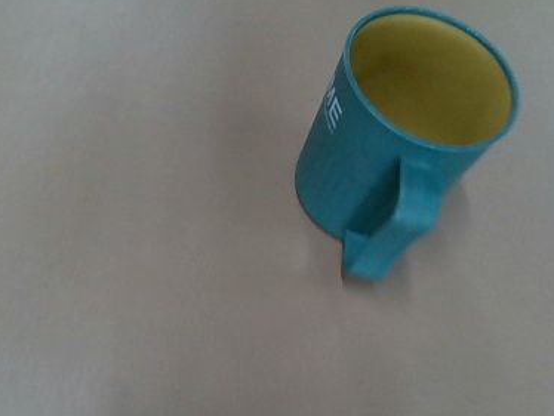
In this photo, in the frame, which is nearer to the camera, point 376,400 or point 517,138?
point 376,400

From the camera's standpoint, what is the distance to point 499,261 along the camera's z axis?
33.1 centimetres

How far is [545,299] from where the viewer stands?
12.79 inches

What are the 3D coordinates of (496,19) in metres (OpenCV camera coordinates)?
(0.164, -0.140, 0.448)

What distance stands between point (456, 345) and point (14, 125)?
261mm

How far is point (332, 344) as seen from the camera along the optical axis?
28.1cm

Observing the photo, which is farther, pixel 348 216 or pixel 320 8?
pixel 320 8

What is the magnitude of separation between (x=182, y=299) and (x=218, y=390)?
4.6 cm

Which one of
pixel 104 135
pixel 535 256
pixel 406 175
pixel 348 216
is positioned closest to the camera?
pixel 406 175

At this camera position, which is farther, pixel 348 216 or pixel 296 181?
pixel 296 181

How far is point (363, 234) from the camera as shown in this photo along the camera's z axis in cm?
28.6

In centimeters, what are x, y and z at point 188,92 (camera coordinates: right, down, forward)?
(-5.3, -6.9, 34.2)

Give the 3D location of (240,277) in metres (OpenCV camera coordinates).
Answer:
(-0.019, 0.035, 0.288)

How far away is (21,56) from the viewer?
327mm

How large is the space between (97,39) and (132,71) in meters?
0.033

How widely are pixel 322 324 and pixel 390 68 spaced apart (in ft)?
0.438

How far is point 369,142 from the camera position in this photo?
0.248 metres

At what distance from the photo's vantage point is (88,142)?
1.009 ft

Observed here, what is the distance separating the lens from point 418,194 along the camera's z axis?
0.782 feet

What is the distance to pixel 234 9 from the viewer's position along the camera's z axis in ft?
1.275

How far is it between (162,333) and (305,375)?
2.78 inches

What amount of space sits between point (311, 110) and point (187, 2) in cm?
11.4

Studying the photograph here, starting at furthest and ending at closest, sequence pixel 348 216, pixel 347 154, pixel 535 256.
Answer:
pixel 535 256 → pixel 348 216 → pixel 347 154
